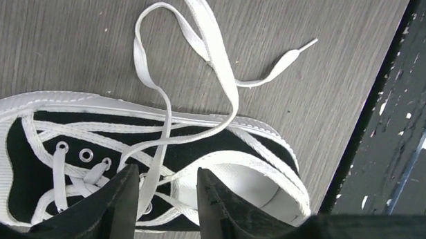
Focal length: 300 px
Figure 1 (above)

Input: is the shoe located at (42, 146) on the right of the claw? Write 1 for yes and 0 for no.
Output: 0
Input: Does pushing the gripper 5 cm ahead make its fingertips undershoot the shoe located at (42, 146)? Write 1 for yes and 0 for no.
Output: 0
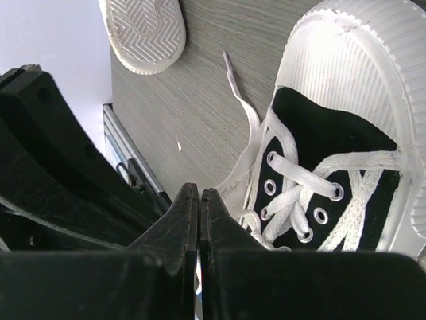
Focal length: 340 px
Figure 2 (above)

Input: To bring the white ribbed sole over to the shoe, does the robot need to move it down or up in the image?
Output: down
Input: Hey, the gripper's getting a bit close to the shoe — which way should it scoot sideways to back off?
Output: left
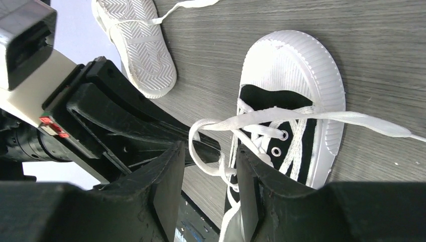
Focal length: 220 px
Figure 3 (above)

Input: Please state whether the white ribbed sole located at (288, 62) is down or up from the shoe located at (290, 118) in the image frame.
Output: up
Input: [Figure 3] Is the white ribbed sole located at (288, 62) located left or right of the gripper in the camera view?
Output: right
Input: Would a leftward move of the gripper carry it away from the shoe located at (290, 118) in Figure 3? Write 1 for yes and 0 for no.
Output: 1
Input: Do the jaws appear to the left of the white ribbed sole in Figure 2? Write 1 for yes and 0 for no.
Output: 1
